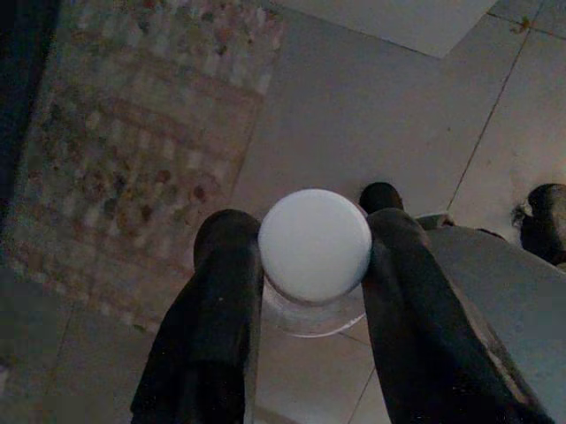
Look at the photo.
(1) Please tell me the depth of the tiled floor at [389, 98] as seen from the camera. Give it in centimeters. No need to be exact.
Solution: 58 cm from the camera.
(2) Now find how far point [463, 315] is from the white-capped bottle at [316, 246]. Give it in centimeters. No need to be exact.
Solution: Just about 3 cm.
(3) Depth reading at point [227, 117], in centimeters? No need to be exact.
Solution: It's about 62 cm away.
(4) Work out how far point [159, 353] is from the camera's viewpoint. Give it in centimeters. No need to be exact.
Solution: Depth: 6 cm.
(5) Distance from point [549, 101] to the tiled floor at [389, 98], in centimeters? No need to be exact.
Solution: My estimate is 25 cm.
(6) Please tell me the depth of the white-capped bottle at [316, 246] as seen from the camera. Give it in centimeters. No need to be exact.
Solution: That's 9 cm.
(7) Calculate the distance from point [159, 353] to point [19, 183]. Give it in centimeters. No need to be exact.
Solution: My estimate is 79 cm.
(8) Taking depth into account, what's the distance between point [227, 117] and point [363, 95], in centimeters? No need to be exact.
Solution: I'd say 23 cm.
